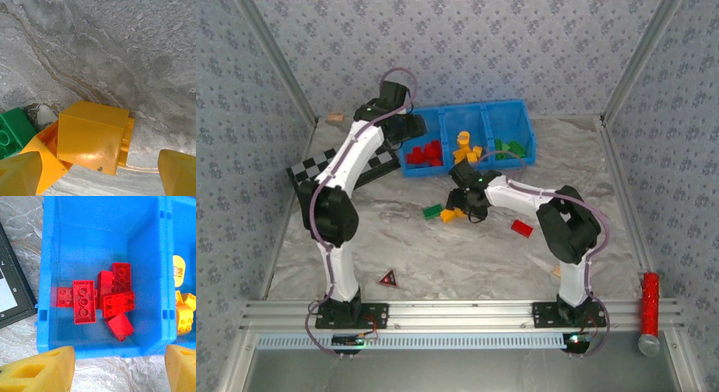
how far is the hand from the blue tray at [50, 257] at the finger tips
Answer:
0.130 m
